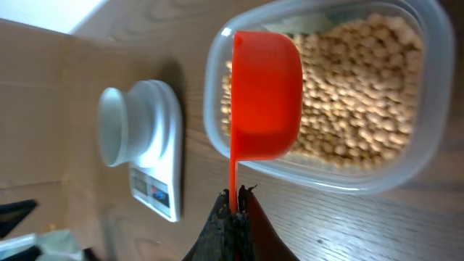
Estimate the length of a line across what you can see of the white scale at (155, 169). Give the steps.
True span ≈ 21.8 cm
Edges: (155, 80), (155, 211)
Apparent span = 211 − 80 = 131 px
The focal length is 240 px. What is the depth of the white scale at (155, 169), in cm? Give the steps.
Depth = focal length × true span ÷ apparent span = 240 × 21.8 ÷ 131 = 39.9 cm
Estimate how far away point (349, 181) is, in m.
0.133
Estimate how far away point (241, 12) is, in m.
0.279
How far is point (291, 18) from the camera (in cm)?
16.4
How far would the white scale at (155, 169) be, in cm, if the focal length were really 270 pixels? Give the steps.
Depth = focal length × true span ÷ apparent span = 270 × 21.8 ÷ 131 = 44.9 cm
